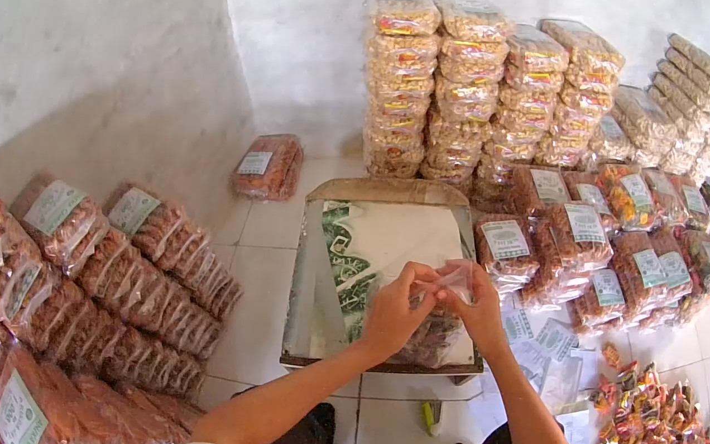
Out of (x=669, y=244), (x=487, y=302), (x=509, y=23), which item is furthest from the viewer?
(x=669, y=244)

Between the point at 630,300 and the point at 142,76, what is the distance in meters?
1.271

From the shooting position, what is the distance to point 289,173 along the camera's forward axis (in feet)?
3.619

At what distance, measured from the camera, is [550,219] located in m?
0.683

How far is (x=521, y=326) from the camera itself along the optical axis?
0.794 metres

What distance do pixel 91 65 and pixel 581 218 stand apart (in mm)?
1074

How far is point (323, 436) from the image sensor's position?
63.6cm

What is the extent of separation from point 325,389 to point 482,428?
1.673ft

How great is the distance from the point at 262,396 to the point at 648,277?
0.861m

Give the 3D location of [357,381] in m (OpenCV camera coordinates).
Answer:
(0.008, 0.368, 0.733)

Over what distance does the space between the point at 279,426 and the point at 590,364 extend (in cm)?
82.2

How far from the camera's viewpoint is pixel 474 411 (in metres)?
0.668

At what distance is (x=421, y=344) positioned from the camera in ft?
1.782

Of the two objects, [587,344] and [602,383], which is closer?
[602,383]

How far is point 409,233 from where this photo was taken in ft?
2.497

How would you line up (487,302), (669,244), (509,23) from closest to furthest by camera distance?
1. (487,302)
2. (509,23)
3. (669,244)

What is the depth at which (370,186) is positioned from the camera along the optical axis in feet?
2.632

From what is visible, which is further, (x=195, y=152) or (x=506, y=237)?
(x=195, y=152)

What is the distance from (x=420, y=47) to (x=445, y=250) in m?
0.441

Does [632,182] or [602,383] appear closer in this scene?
[602,383]

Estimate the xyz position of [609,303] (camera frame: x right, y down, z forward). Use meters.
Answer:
(0.633, 0.198, 0.661)

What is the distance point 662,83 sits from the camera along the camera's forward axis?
2.344 feet

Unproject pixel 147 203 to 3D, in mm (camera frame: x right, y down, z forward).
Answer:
(-400, -38, 573)
